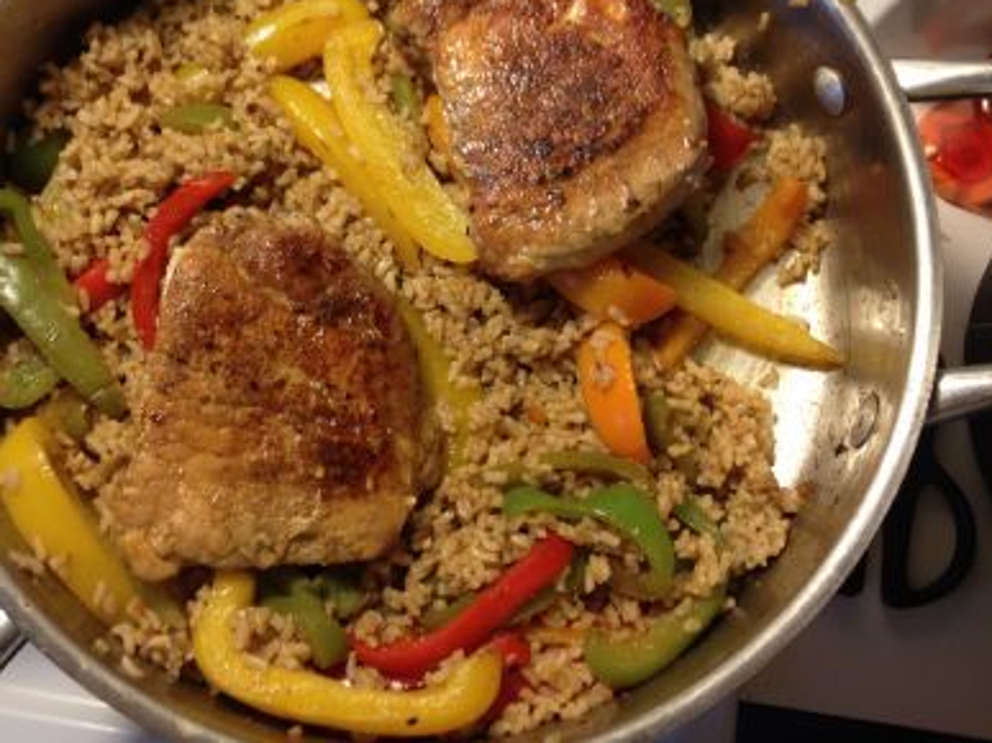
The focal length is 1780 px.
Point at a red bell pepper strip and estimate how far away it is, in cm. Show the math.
Location: (472, 616)
Endpoints: (383, 672), (572, 552)
Size in pixels = √((572 - 383)² + (672 - 552)²) = 224 px
Real size ≈ 6.7 cm
Depth = focal length · real size / size in pixels = 1780 · 6.7 / 224 = 53.2 cm
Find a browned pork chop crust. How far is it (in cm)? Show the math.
Location: (270, 411)
Endpoints: (239, 564), (306, 229)
Size in pixels = √((306 - 239)² + (564 - 229)²) = 342 px
Real size ≈ 10.0 cm
Depth = focal length · real size / size in pixels = 1780 · 10.0 / 342 = 52.0 cm
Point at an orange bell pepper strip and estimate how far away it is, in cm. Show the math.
Location: (739, 262)
Endpoints: (660, 367), (803, 183)
Size in pixels = √((803 - 660)² + (367 - 183)²) = 233 px
Real size ≈ 7.7 cm
Depth = focal length · real size / size in pixels = 1780 · 7.7 / 233 = 58.8 cm
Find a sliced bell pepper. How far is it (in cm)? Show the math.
Location: (329, 693)
Endpoints: (193, 644), (480, 716)
Size in pixels = √((480 - 193)² + (716 - 644)²) = 296 px
Real size ≈ 8.6 cm
Depth = focal length · real size / size in pixels = 1780 · 8.6 / 296 = 51.7 cm
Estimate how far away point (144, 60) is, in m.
0.572
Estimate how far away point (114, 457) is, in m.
0.537
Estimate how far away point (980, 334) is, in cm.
63.1
